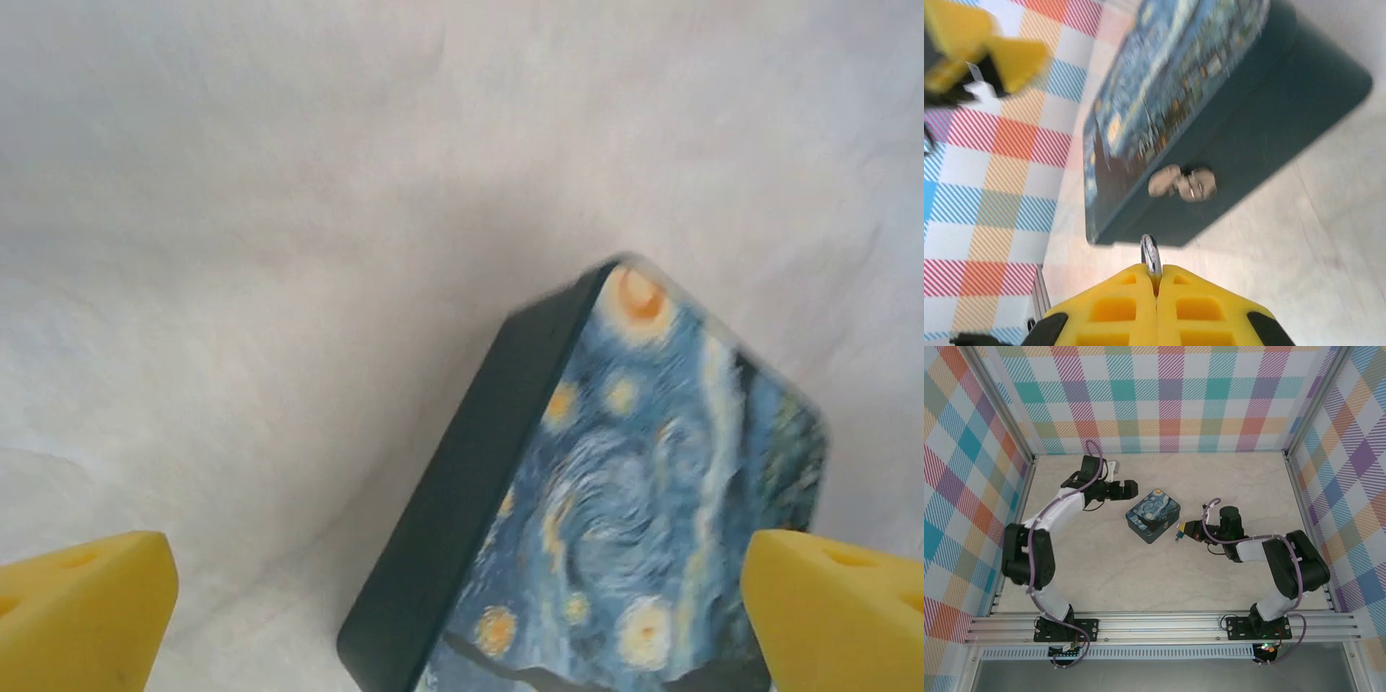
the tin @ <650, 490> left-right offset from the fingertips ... 6 centimeters right
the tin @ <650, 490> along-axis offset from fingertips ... 8 centimeters
